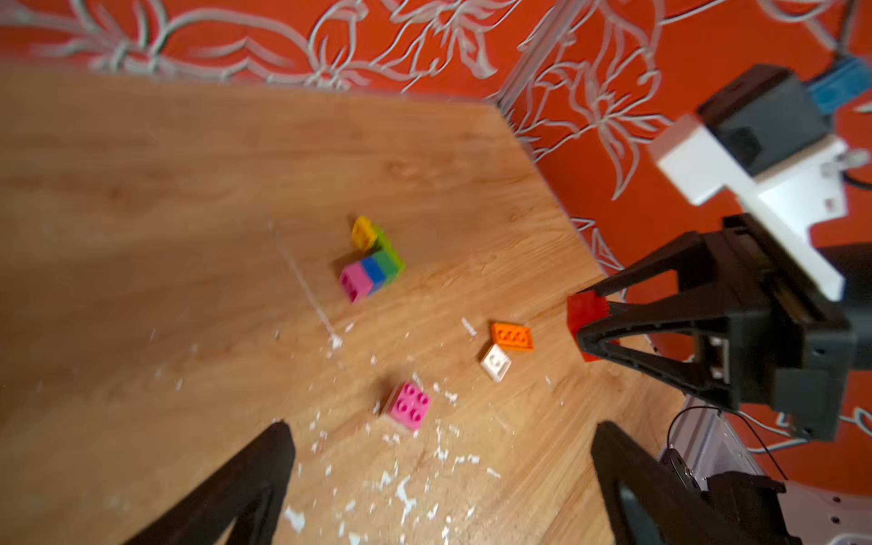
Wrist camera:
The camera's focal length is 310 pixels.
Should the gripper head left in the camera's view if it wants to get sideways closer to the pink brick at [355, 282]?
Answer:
Yes.
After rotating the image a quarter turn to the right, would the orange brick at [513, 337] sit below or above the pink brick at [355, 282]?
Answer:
Below.
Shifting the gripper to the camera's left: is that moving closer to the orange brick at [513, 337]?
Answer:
No.
